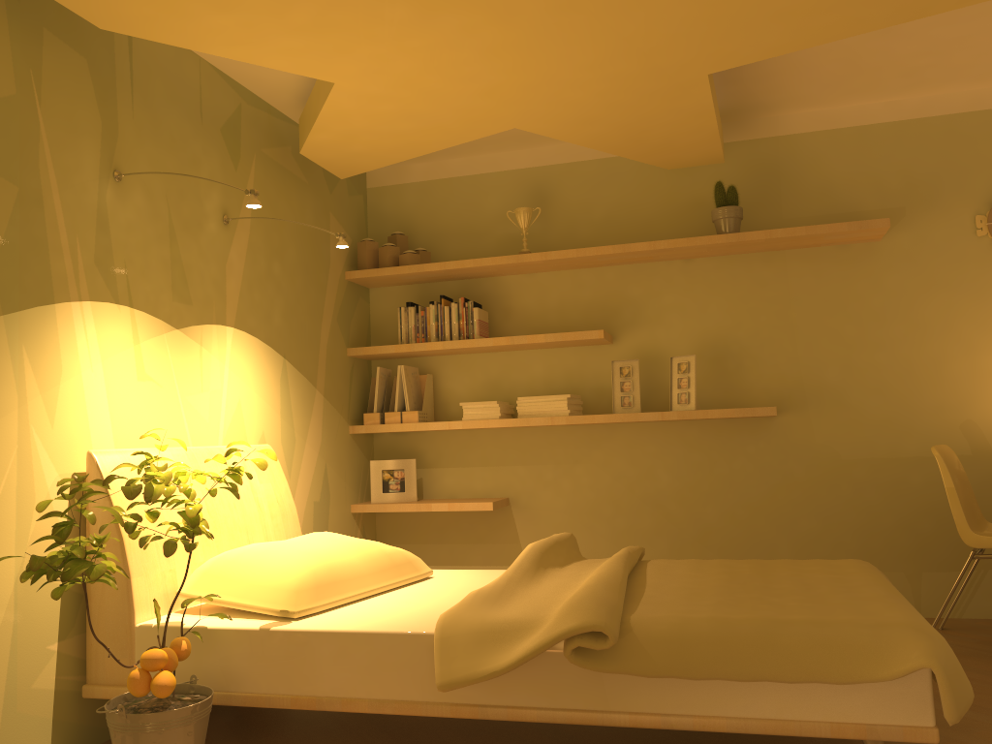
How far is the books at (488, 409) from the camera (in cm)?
435.1
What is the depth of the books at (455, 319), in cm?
442.3
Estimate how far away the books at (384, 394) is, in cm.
451.2
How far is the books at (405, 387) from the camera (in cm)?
446.2
